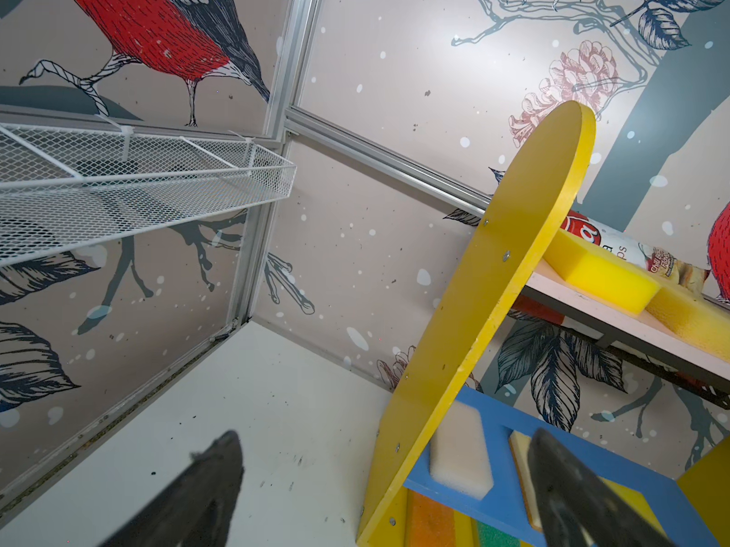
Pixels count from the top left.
Since the pale yellow sponge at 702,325 won't move, the blue board at 499,509 must go to the right in the image to meet it.
The vertical direction in the image that takes the gripper away from the blue board at 499,509 is up.
Sliding the pale yellow sponge over to the blue board at 499,509 would move it in the image in this vertical direction: down.
